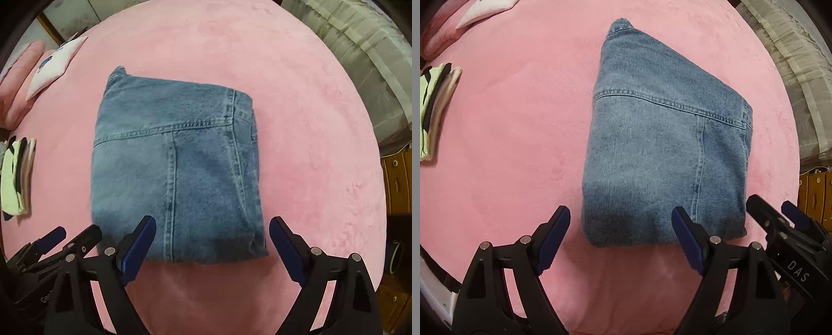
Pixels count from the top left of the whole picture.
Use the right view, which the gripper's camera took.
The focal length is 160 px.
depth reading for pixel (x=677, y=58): 239 mm
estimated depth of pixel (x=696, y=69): 240 mm
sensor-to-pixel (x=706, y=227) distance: 213 mm
